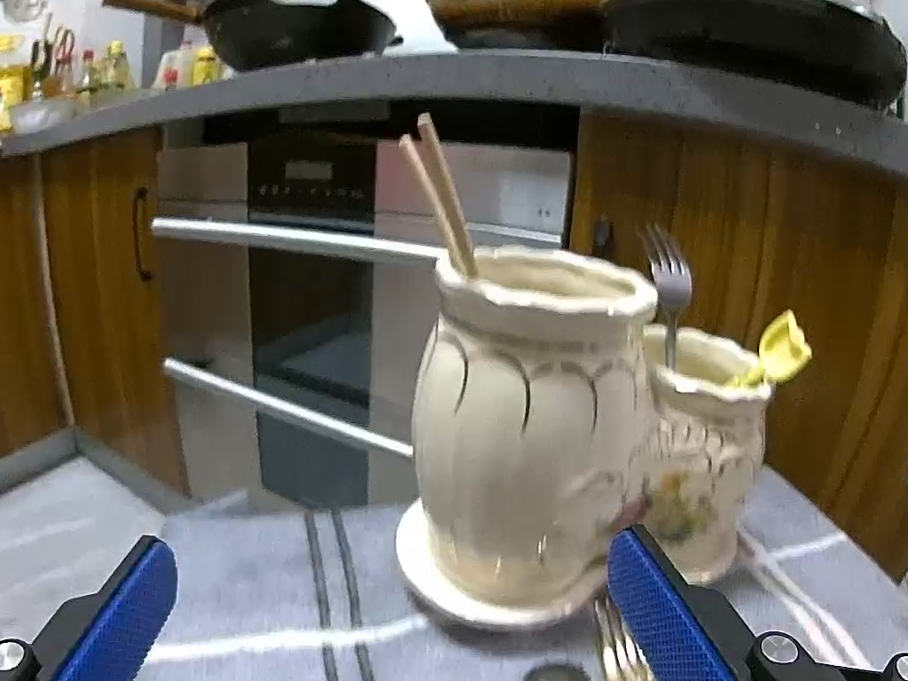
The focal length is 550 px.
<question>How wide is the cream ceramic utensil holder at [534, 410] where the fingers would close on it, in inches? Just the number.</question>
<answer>3.5</answer>
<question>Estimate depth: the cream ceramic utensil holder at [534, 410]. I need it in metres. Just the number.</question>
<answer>0.174</answer>
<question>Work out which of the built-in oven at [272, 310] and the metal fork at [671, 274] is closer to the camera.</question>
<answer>metal fork</answer>
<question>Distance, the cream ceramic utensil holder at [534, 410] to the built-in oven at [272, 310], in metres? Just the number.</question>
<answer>0.544</answer>
